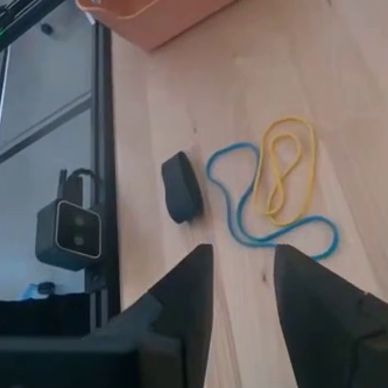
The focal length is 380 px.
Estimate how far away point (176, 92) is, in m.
0.360
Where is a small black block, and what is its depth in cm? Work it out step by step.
Location: (179, 188)
Opposite edges: (165, 192), (198, 183)
Size in the image = √((198 - 165)² + (192 - 183)²) = 34 px
Physical size ≈ 2.7 cm
Distance from the camera = focal length × physical size / size in the image = 380 × 2.7 / 34 = 30.2 cm
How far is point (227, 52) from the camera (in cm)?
34.3
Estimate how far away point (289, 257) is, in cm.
9.2
